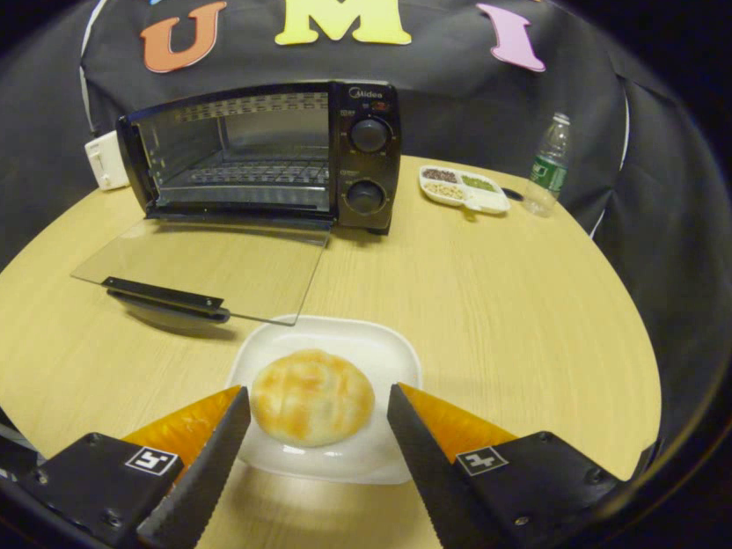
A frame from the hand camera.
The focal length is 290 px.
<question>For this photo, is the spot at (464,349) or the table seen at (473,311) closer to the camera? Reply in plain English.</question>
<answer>For the spot at (464,349) versus the table seen at (473,311), closer to the camera is the spot at (464,349).</answer>
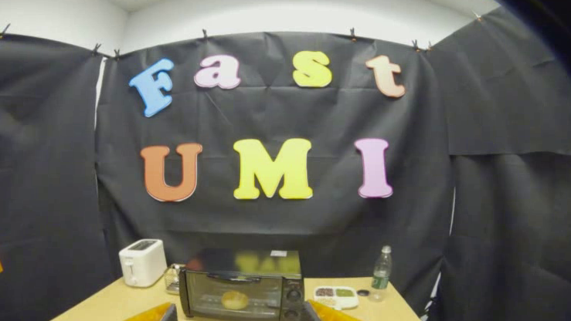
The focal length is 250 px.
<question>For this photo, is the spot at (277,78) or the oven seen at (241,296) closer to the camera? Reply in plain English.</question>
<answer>For the spot at (277,78) versus the oven seen at (241,296), closer to the camera is the oven seen at (241,296).</answer>
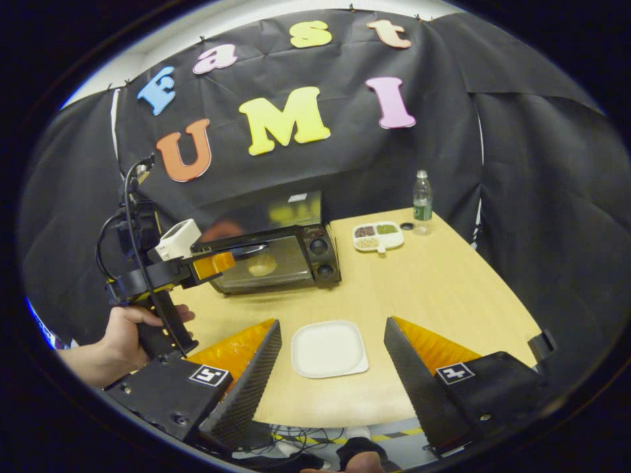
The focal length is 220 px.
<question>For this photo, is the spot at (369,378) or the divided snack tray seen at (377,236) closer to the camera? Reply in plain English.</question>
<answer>For the spot at (369,378) versus the divided snack tray seen at (377,236), closer to the camera is the spot at (369,378).</answer>
